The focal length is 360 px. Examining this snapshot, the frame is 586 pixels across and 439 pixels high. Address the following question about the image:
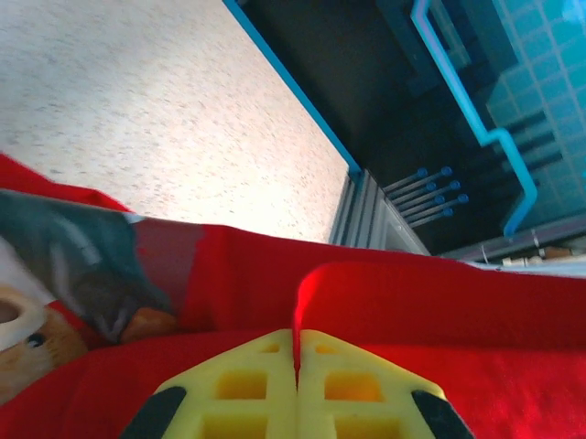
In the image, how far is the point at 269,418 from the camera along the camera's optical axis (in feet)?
0.184

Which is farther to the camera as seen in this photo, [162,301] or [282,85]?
[282,85]

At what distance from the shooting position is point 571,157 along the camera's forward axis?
591 mm

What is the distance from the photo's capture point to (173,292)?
0.183 metres

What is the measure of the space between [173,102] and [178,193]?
0.351 feet

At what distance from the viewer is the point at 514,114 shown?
0.570 m

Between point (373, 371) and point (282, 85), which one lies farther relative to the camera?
point (282, 85)

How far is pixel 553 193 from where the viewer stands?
64.1 cm

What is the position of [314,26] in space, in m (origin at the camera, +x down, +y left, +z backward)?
(-0.305, -0.034, -0.562)

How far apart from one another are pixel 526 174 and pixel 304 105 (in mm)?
415

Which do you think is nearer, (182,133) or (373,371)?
(373,371)

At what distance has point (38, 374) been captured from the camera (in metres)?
0.198

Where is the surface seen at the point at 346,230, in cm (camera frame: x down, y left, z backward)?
(1.8, -8.8, -58.5)

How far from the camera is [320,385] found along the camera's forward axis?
0.065m

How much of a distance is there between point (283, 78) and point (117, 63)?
0.298m

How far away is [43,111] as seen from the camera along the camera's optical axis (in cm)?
27.4

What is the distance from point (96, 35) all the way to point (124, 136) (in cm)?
10.7

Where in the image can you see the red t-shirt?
[439,293]
